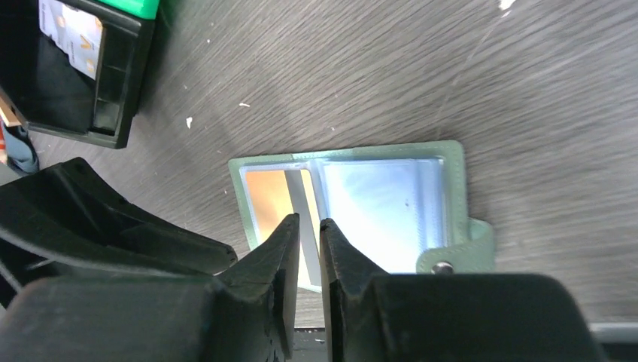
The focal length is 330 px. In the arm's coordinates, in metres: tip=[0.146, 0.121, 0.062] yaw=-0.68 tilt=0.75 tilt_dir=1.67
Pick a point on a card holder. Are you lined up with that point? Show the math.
Card holder: pixel (377, 204)
Where the gripper would land if it went straight down: (362, 186)
Error right in the image ≈ 0.011 m
Error up in the image ≈ -0.008 m
Image right, in the arm's axes = (cos(yaw), sin(yaw)) = (cos(-0.68), sin(-0.68)) = (0.778, -0.629)
Image up, in the arm's axes = (-sin(yaw), cos(yaw)) = (0.629, 0.778)
Move = error right × image right + error up × image up = 0.011 × (0.778, -0.629) + (-0.008) × (0.629, 0.778) = (0.004, -0.013) m
Target = tip + move = (0.146, 0.121) + (0.004, -0.013) = (0.150, 0.108) m
Distance to move = √(0.004² + (-0.013)²) = 0.014 m
Lined up (within 0.02 m)? 0.014 < 0.02, so yes
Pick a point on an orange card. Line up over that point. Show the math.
Orange card: pixel (267, 199)
Where the gripper would land if it went straight down: (362, 186)
Error right in the image ≈ -0.072 m
Error up in the image ≈ -0.024 m
Image right, in the arm's axes = (cos(yaw), sin(yaw)) = (cos(-0.68), sin(-0.68)) = (0.778, -0.629)
Image up, in the arm's axes = (-sin(yaw), cos(yaw)) = (0.629, 0.778)
Move = error right × image right + error up × image up = -0.072 × (0.778, -0.629) + (-0.024) × (0.629, 0.778) = (-0.071, 0.027) m
Target = tip + move = (0.146, 0.121) + (-0.071, 0.027) = (0.075, 0.148) m
Distance to move = √((-0.071)² + 0.027²) = 0.076 m
Already lined up (within 0.02 m)? 0.076 ≥ 0.02, so no
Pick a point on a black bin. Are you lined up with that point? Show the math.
Black bin: pixel (114, 90)
Where the gripper would land if it went straight down: (362, 186)
Error right in the image ≈ -0.185 m
Error up in the image ≈ 0.049 m
Image right, in the arm's axes = (cos(yaw), sin(yaw)) = (cos(-0.68), sin(-0.68)) = (0.778, -0.629)
Image up, in the arm's axes = (-sin(yaw), cos(yaw)) = (0.629, 0.778)
Move = error right × image right + error up × image up = -0.185 × (0.778, -0.629) + 0.049 × (0.629, 0.778) = (-0.113, 0.154) m
Target = tip + move = (0.146, 0.121) + (-0.113, 0.154) = (0.033, 0.275) m
Distance to move = √((-0.113)² + 0.154²) = 0.191 m
Lined up (within 0.02 m)? 0.191 ≥ 0.02, so no
